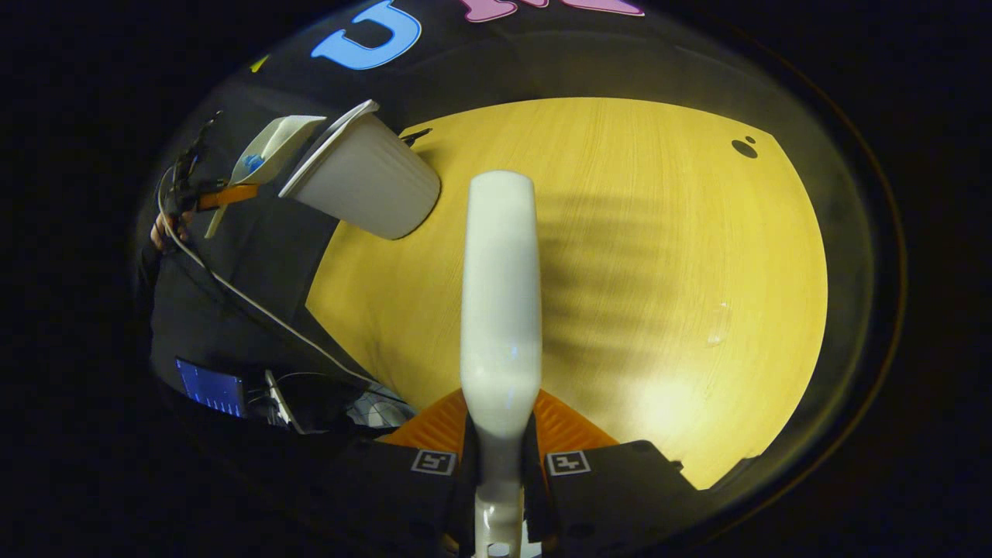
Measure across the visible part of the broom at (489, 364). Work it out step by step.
Physical size ~ 3.3 cm
Edges: (459, 364), (541, 364)
Size in the image = 541 - 459 = 82 px
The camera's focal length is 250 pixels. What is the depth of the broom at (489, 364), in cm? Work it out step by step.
Depth = focal length * physical size / size in the image = 250 * 3.3 / 82 = 10.1 cm
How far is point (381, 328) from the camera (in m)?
0.411
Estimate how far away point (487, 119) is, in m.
0.458
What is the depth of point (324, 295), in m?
0.559
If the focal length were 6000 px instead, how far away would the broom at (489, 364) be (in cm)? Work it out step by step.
Depth = focal length * physical size / size in the image = 6000 * 3.3 / 82 = 241.5 cm
